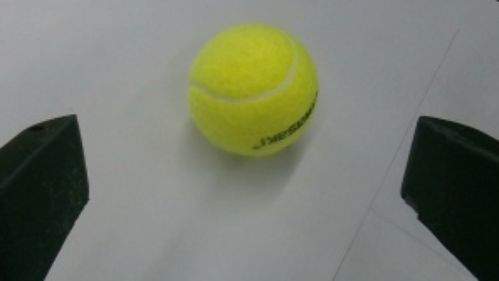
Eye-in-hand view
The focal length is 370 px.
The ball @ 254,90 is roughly 6.1 cm across.
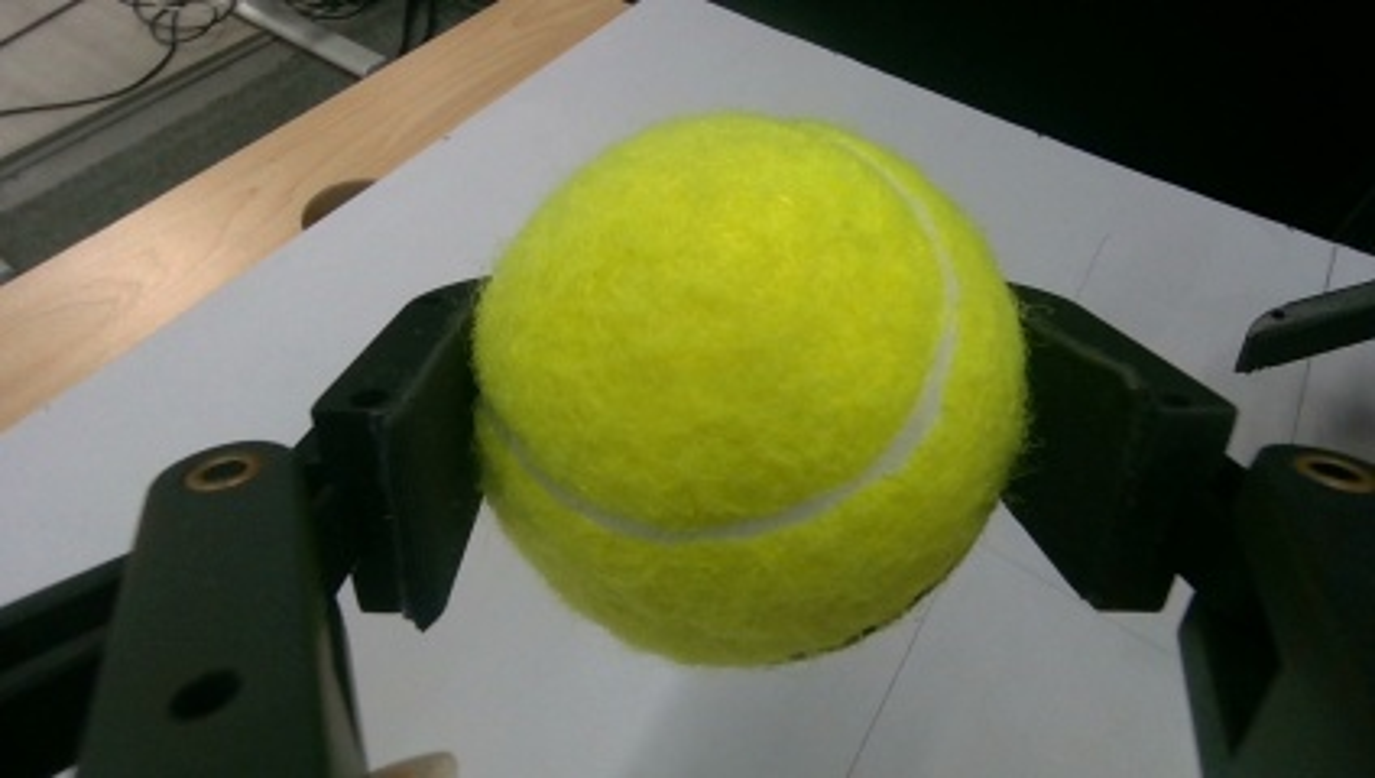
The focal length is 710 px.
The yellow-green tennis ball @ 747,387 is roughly 6.7 cm across.
